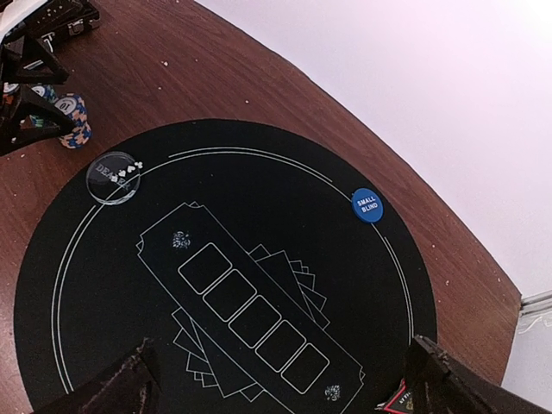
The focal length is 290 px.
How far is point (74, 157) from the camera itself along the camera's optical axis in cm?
27.3

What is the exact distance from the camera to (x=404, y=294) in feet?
1.098

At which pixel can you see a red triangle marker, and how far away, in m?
[398, 398], 0.261 m

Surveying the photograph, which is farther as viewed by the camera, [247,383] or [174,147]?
[174,147]

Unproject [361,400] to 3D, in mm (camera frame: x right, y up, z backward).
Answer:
(88, -211, -260)

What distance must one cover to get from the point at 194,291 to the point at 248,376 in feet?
0.316

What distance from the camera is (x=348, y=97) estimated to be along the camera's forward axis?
450mm

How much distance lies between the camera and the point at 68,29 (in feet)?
1.052

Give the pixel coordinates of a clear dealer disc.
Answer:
[115,177]

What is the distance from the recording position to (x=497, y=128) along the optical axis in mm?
315

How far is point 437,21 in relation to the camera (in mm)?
282

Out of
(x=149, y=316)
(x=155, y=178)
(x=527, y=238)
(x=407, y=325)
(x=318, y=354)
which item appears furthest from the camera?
(x=527, y=238)

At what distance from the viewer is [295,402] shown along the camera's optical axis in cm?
24.2

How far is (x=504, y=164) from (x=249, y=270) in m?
0.380

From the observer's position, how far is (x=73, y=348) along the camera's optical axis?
197 millimetres

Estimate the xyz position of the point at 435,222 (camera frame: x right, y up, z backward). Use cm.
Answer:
(24.3, -2.7, -41.3)

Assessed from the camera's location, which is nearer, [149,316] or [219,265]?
[149,316]

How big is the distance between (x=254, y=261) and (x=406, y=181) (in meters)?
0.278

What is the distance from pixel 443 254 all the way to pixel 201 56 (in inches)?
18.77

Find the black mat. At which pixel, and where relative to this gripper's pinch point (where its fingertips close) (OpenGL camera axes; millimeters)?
(103, 285), offset (-166, -21, -140)
